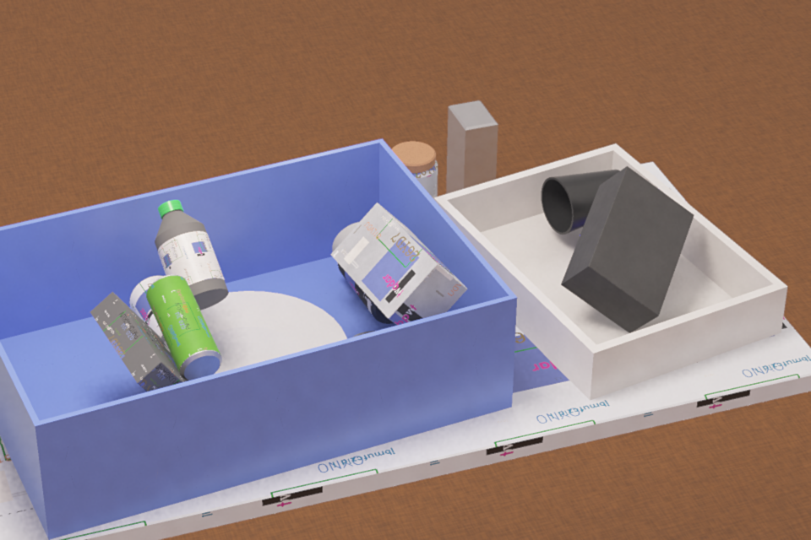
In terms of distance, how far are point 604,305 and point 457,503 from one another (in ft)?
4.04

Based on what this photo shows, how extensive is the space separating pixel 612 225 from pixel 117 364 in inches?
26.13

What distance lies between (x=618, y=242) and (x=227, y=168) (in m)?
2.23

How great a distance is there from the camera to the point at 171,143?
4896 millimetres

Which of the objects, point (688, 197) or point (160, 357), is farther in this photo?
point (688, 197)

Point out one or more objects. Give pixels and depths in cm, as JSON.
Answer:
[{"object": "box", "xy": [628, 250], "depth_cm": 270.3}]

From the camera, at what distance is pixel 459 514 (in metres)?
3.84

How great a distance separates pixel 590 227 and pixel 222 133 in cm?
231.1

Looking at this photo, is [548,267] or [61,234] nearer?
[61,234]

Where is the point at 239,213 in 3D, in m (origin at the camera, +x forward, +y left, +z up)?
(2.769, 0.221, 0.075)

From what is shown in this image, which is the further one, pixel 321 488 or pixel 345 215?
pixel 345 215

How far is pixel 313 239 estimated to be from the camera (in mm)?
2846

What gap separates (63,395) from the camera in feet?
8.60

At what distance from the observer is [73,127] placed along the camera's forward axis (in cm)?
495.2

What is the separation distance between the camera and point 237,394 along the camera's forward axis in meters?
2.41

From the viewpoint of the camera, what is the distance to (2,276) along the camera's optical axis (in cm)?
266.3

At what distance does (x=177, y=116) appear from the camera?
5.00 m

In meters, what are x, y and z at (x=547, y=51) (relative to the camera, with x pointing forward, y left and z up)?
(5.273, -0.360, 0.553)
